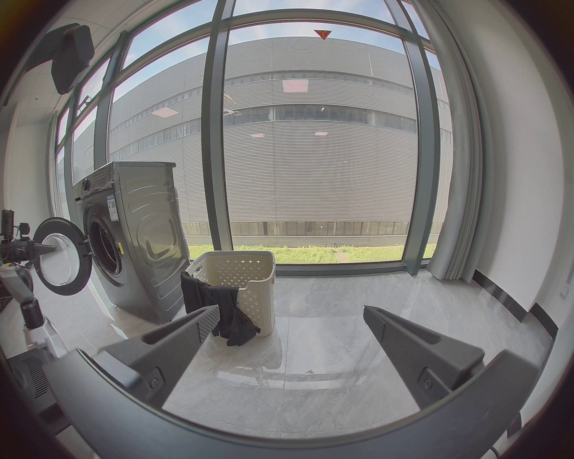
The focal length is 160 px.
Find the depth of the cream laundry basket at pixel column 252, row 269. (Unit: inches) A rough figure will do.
Somewhere near 31 inches.

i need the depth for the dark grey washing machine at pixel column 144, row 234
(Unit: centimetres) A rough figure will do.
Roughly 56 centimetres from the viewpoint.

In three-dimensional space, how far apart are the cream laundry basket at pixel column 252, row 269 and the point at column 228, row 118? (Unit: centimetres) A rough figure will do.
About 99 centimetres.

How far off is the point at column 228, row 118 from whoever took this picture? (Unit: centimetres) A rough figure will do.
Approximately 87 centimetres.

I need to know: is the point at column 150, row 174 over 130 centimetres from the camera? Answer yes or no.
no

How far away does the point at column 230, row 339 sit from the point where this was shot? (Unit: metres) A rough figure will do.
Maybe 0.57 metres.

